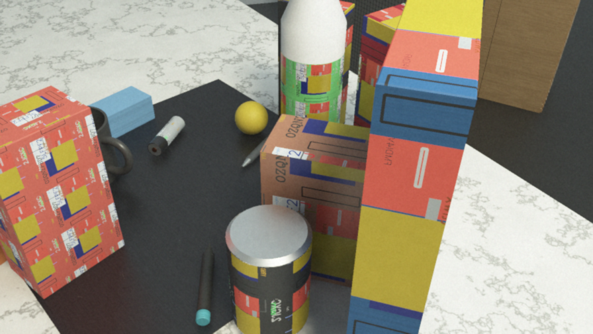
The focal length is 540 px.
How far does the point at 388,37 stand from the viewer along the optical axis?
590mm

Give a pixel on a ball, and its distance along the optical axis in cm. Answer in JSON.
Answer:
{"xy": [251, 117], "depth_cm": 73.9}

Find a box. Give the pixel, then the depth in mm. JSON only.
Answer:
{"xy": [53, 191], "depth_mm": 494}

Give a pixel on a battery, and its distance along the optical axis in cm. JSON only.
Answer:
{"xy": [166, 136], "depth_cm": 73.1}

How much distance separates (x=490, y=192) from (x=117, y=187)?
464mm

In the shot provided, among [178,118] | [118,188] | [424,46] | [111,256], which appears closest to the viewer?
[424,46]

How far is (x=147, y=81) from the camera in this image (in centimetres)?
89.3

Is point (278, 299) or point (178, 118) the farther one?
point (178, 118)

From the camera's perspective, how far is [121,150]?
637 millimetres

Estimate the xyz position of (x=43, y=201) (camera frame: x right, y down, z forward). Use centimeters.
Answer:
(-22.8, 3.1, 48.9)

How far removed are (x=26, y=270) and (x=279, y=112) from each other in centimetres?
39.9

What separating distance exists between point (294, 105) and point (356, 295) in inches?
12.75

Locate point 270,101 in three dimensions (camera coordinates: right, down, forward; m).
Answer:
(-0.041, -0.102, 0.847)

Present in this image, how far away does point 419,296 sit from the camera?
0.365 meters

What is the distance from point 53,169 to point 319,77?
30.2cm

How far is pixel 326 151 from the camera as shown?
1.577 ft

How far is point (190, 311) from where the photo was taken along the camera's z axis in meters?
0.527

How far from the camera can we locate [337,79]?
0.647m

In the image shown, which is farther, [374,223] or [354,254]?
[354,254]

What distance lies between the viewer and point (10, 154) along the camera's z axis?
1.462 ft
